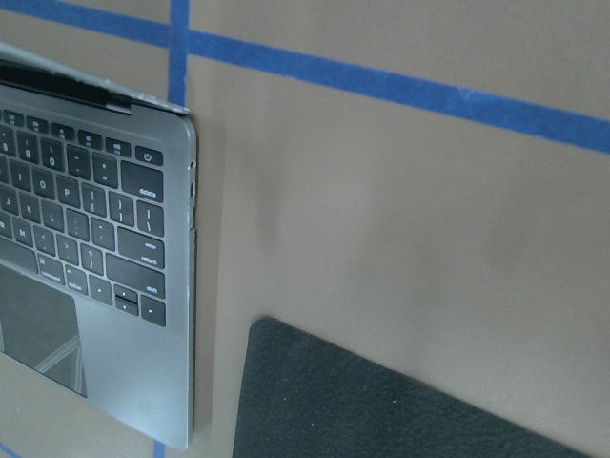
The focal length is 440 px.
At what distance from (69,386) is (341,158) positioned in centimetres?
27.6

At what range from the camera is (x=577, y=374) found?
0.178 meters

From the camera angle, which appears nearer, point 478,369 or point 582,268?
point 582,268

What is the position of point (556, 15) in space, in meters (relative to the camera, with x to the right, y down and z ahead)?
(0.082, -0.069, 0.143)

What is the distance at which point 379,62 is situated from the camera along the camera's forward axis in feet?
0.556

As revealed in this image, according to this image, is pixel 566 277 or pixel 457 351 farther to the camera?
pixel 457 351

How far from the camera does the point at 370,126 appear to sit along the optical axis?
179 millimetres

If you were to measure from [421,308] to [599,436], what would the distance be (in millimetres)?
89

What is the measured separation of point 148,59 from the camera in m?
0.211

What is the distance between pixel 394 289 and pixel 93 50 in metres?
0.190

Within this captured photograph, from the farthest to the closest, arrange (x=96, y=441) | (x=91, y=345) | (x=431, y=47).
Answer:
(x=96, y=441) > (x=91, y=345) > (x=431, y=47)

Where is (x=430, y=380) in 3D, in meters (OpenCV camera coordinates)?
(0.059, 0.072, 0.206)

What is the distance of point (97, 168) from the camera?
9.24 inches

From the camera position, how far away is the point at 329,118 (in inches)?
7.27

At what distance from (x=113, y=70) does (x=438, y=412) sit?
9.14 inches

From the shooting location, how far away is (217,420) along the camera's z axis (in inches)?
10.89

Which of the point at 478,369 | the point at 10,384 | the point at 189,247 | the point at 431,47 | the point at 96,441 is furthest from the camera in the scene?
the point at 10,384

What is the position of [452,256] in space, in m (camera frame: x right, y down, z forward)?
(0.061, 0.012, 0.183)

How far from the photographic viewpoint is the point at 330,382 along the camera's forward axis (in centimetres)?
23.0

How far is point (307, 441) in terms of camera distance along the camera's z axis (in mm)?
250

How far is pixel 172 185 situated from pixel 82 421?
0.766 feet

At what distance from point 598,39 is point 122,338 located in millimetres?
280

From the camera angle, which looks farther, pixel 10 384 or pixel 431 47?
pixel 10 384
